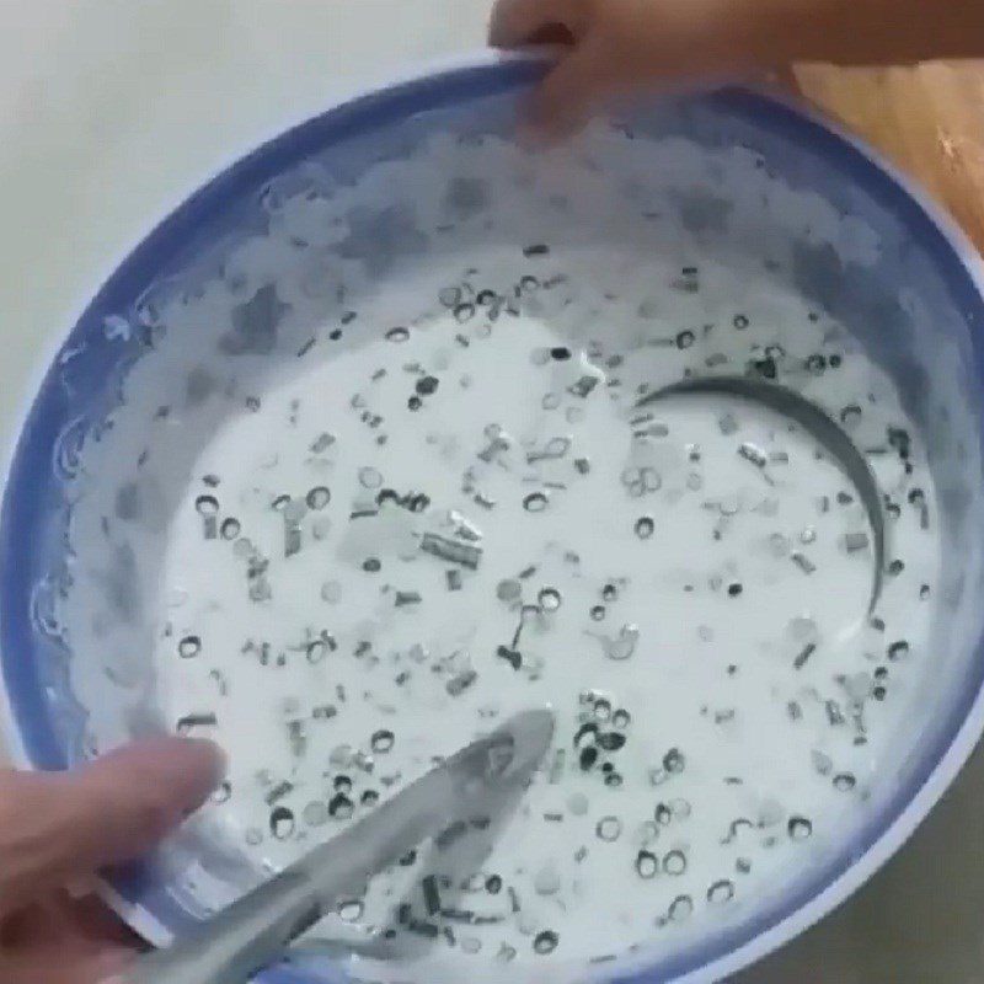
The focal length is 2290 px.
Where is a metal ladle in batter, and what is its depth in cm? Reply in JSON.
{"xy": [816, 429], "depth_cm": 60.2}
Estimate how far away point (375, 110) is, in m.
0.593
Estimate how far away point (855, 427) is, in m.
0.601
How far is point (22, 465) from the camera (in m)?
0.559
